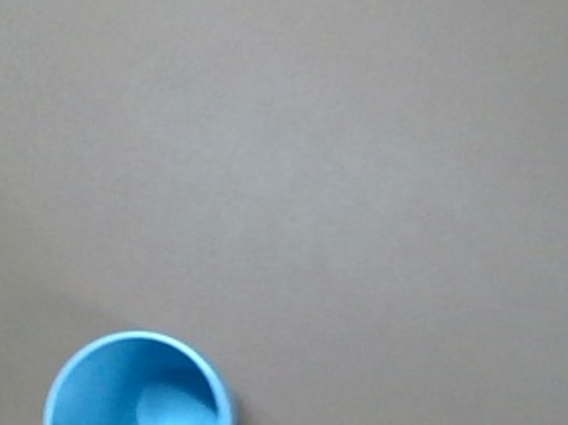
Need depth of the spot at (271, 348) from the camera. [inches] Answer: Its depth is about 17.0 inches.
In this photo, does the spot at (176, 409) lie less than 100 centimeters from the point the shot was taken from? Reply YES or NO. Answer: YES
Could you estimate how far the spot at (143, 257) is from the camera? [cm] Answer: Somewhere near 44.4 centimeters.
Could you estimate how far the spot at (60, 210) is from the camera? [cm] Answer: 45.2 centimeters, roughly.
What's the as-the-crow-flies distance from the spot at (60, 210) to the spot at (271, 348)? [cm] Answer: About 14.6 centimeters.
